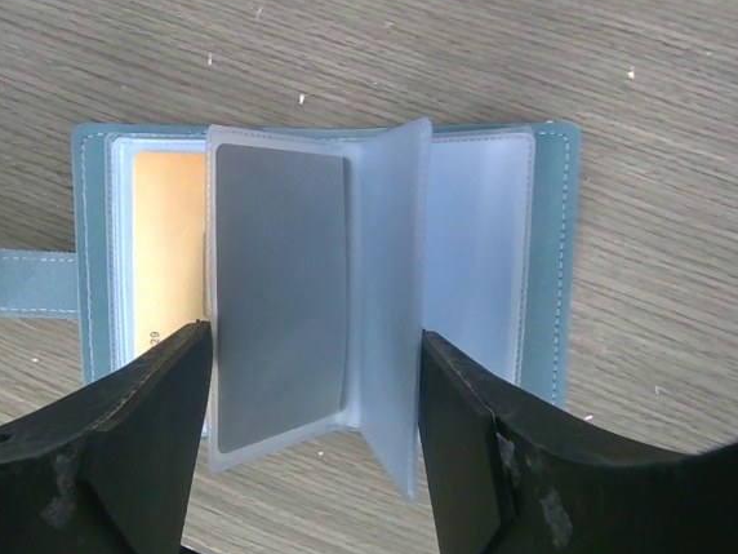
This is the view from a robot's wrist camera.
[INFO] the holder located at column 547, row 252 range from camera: 179 mm
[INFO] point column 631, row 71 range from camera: 181 mm
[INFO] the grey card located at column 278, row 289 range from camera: 155 mm
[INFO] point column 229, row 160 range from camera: 141 mm
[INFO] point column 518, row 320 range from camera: 181 mm
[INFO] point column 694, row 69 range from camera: 180 mm
